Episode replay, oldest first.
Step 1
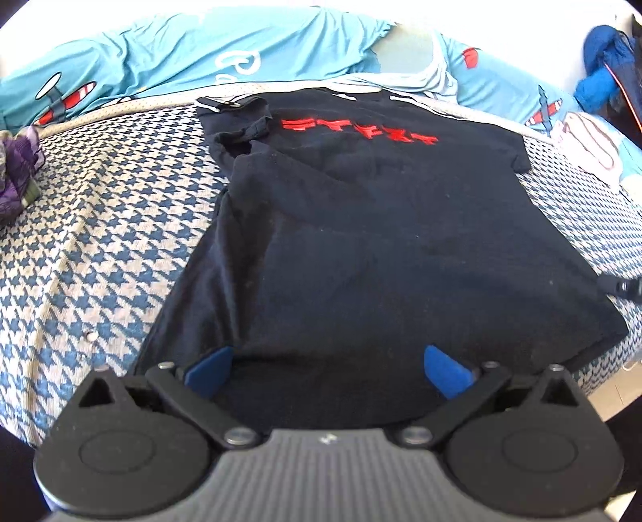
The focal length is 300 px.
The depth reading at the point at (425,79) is 47.6 cm.
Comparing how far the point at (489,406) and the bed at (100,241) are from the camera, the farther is the bed at (100,241).
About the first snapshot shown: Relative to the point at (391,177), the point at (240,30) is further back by 7.4 cm.
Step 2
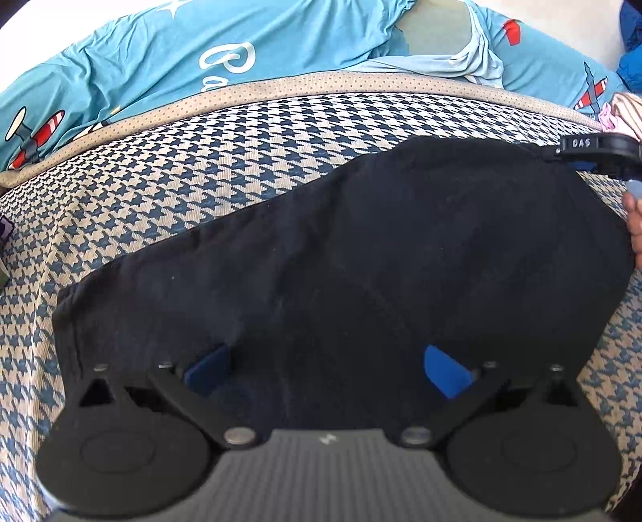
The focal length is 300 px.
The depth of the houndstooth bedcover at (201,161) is 25.5 cm.
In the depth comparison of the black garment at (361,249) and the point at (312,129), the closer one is the black garment at (361,249).
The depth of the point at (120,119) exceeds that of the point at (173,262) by 12.5 cm.
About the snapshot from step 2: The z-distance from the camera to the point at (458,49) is 34.1 cm.
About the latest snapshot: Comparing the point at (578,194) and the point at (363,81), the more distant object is the point at (363,81).
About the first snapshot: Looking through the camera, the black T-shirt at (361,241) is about 22.3 cm away.
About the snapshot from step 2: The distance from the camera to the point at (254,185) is 23.5 cm.
